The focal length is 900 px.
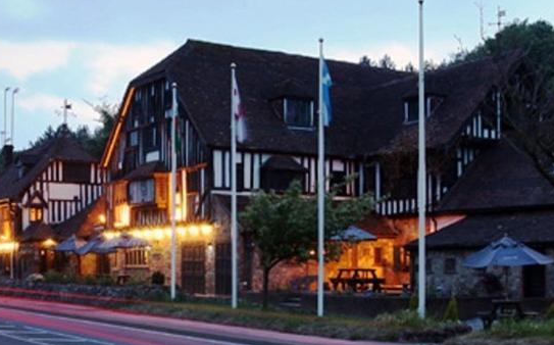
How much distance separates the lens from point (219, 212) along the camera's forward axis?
3906cm

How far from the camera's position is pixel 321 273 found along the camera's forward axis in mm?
25448

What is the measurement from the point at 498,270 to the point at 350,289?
6492 mm

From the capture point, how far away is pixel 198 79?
141ft

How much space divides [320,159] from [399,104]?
20.0 m

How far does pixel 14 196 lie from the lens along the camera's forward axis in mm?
60546

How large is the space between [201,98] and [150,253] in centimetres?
867

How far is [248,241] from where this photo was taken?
3825 cm

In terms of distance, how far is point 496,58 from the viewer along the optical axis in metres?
40.3

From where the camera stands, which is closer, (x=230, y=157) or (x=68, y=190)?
(x=230, y=157)

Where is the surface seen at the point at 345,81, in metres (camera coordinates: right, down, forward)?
(3.71, -4.94, 49.33)

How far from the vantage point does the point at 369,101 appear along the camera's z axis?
4641 centimetres

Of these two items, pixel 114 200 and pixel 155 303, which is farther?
pixel 114 200

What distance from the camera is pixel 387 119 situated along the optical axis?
43259mm

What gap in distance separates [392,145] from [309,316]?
17359 millimetres

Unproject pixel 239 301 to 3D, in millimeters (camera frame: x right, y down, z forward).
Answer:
(-1374, 4699, 32747)

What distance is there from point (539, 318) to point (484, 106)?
15.8 metres

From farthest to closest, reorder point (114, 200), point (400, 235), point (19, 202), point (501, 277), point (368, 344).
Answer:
point (19, 202) → point (114, 200) → point (400, 235) → point (501, 277) → point (368, 344)

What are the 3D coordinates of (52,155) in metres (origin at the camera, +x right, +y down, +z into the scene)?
(-14.91, -1.11, 60.24)

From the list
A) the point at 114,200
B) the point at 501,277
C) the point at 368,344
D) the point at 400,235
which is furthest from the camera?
the point at 114,200

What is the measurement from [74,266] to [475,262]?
3381 cm

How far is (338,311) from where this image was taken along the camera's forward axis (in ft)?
93.7
